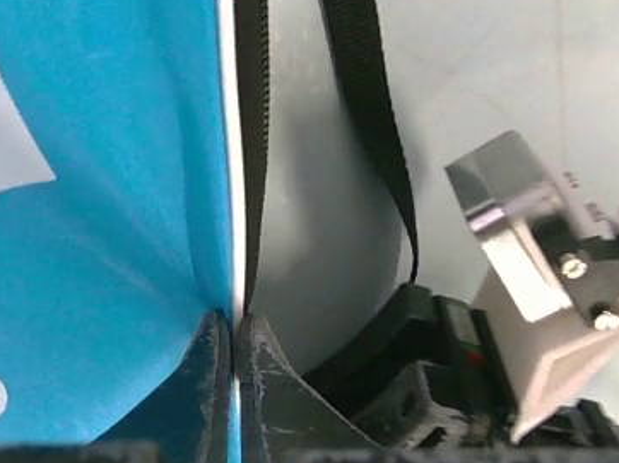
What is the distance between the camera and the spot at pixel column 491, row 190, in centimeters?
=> I'd estimate 17.9 cm.
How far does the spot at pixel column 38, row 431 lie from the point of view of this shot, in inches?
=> About 7.8 in from the camera.
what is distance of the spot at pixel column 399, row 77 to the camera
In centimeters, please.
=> I'd say 24.9 cm.
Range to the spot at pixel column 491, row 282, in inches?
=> Approximately 8.4 in.
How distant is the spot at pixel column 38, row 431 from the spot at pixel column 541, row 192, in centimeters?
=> roughly 16.0 cm
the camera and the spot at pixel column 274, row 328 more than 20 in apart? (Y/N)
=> N
